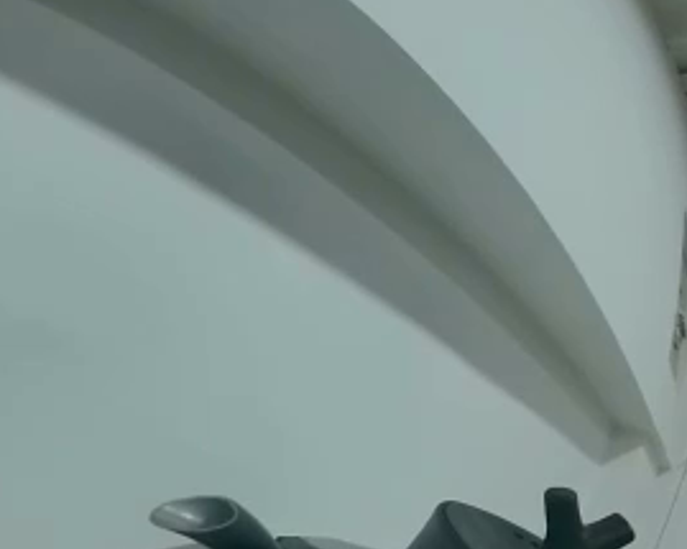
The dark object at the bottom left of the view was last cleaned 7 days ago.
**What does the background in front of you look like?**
It is a plain, pale, smooth surface with a long curved ledge or edge running across it.

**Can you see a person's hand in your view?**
No, there isn't one.

**How far is the spot located at (208, 524) from me, looking through this camera?**
0.075 m

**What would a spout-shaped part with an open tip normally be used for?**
Pouring liquid

**What's the camera depth reading for the spot at pixel (60, 151)?**
0.306 m

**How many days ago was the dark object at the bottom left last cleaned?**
7 days ago

